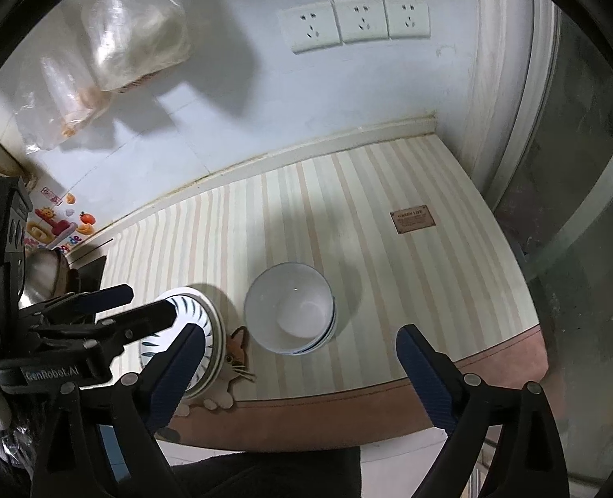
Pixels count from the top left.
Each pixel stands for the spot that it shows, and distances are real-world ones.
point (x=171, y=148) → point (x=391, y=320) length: 53.6cm
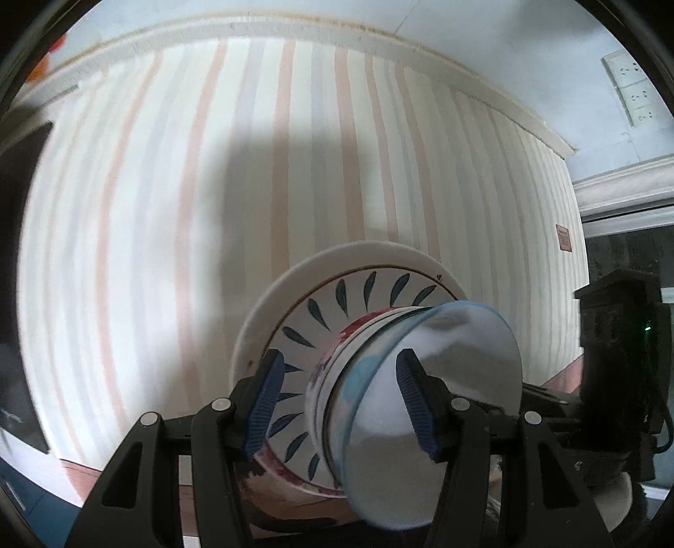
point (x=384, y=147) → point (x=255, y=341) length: 20.8cm
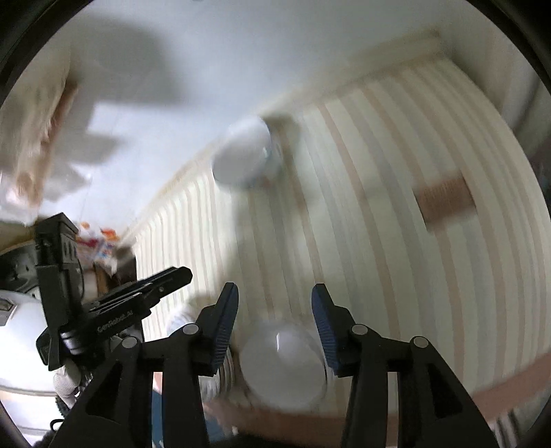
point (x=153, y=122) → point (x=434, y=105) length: 41.3cm
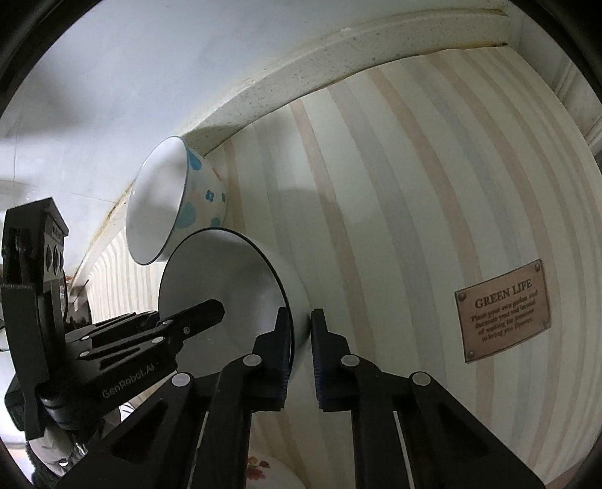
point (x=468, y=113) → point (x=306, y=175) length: 13.6cm
